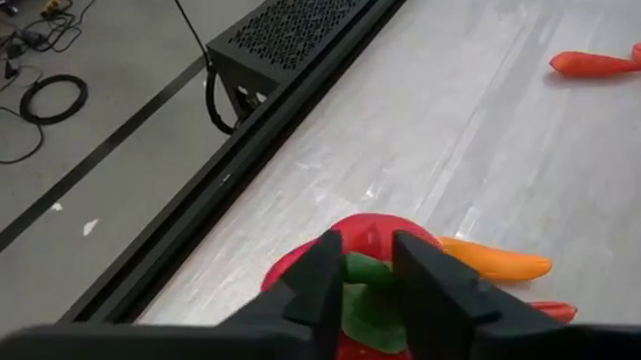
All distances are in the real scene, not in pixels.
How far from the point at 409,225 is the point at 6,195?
1690 millimetres

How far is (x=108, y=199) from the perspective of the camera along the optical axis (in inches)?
50.84

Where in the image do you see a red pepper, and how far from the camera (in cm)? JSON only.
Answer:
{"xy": [365, 237], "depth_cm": 11.8}

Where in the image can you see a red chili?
(550, 312)

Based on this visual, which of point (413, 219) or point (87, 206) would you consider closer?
point (413, 219)

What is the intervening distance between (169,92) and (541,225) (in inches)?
63.26

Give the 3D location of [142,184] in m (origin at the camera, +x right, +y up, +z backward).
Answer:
(-0.606, -0.016, -1.307)

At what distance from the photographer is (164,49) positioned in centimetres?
175.0

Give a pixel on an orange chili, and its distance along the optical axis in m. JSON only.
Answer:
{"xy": [497, 260], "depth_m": 0.171}

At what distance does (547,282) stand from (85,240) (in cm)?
134.6

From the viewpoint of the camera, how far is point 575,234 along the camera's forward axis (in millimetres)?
183

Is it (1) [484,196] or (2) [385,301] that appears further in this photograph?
(1) [484,196]

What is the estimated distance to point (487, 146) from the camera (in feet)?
0.721

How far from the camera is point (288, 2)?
83.7cm

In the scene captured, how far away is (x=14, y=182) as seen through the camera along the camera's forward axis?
1.400m

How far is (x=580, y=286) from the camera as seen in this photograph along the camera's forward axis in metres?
0.169

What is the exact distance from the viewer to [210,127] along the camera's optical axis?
1.418 meters

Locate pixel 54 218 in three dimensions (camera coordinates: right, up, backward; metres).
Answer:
(-0.889, -0.129, -1.279)

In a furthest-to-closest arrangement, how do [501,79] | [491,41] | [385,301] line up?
[491,41], [501,79], [385,301]

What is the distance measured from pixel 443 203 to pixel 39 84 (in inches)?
81.03
